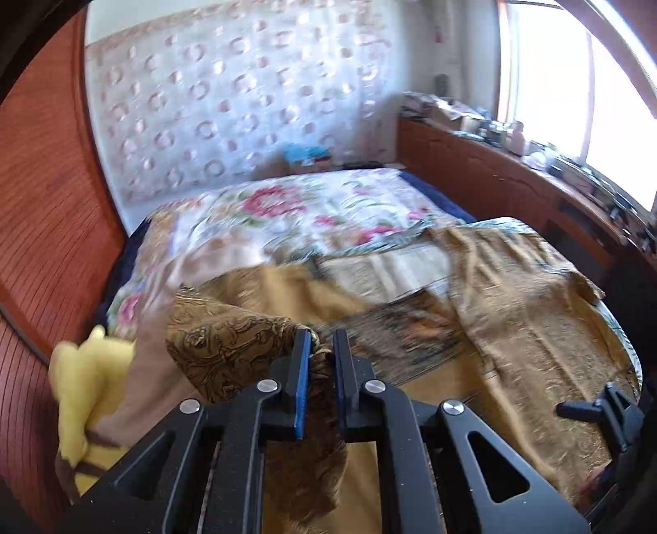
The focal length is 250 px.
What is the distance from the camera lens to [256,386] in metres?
0.07

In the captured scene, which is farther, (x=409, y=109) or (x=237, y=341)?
(x=409, y=109)

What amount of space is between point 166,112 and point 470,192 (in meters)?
2.10

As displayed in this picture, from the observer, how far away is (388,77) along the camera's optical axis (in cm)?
148.9

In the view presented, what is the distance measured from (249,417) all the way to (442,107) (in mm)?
1936

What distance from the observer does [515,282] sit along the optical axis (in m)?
0.28

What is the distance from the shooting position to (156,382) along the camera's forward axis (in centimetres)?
17.1

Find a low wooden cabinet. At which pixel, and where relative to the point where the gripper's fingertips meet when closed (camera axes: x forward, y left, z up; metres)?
(513, 180), offset (0.901, -1.053, 0.560)

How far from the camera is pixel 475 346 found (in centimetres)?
21.4

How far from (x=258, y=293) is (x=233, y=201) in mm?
935

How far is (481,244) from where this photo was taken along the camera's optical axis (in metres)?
0.34

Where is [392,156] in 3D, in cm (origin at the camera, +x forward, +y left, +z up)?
(197.4, -61.0, 103.8)

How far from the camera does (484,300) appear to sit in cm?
25.7

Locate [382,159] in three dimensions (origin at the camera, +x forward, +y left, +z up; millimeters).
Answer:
(1964, -515, 992)

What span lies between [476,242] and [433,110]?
1649mm

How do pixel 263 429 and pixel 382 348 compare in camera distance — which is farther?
pixel 382 348

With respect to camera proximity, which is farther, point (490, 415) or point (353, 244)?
point (353, 244)

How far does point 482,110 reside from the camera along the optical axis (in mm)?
1265
